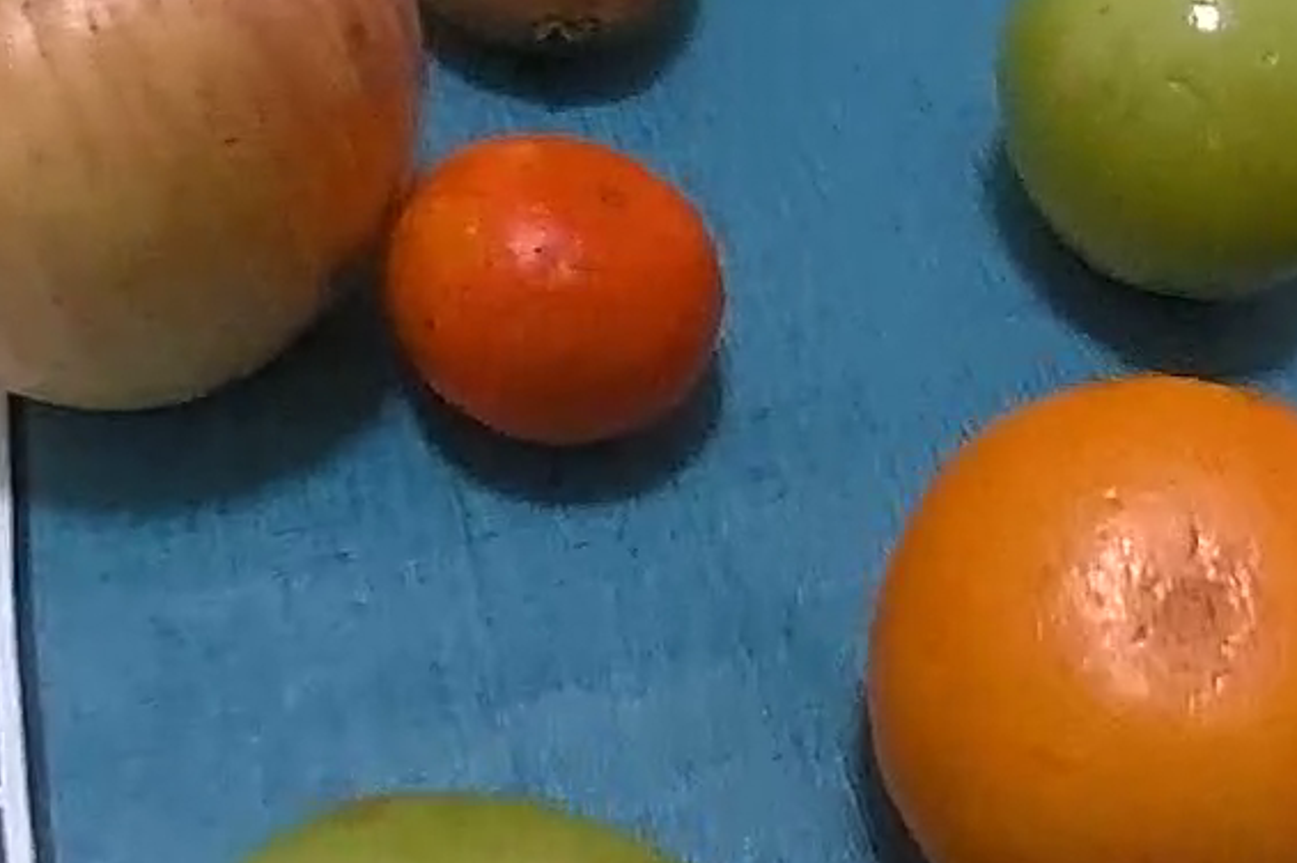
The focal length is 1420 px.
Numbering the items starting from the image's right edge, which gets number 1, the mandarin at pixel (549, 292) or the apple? the mandarin
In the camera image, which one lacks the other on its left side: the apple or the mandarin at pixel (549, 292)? the apple
